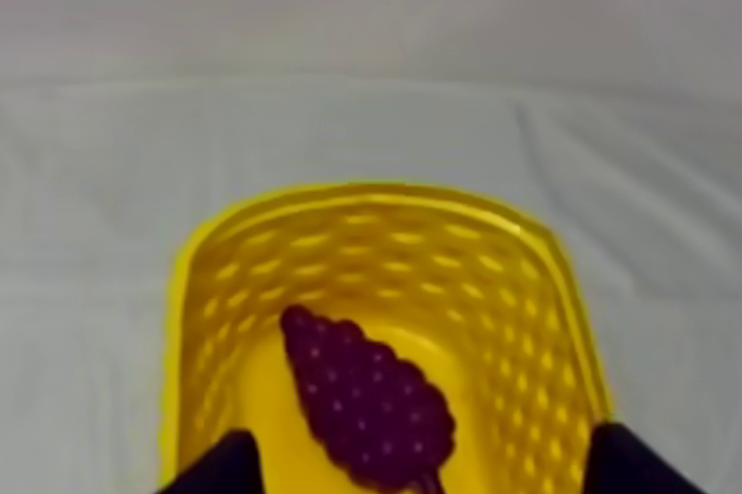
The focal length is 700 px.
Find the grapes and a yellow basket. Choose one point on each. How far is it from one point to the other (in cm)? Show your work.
Grapes: at (368, 408), depth ≈ 32.9 cm
Yellow basket: at (370, 197), depth ≈ 32.8 cm
Difference in the image plane ≈ 10.1 cm
Depth difference = 32.9 − 32.8 = 0.1 cm
Distance = √(difference in the image plane² + depth difference²) = √(10.1² + 0.1²) = 10.1 cm
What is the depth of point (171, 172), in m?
0.432
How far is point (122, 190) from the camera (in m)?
0.418
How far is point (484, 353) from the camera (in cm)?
38.2
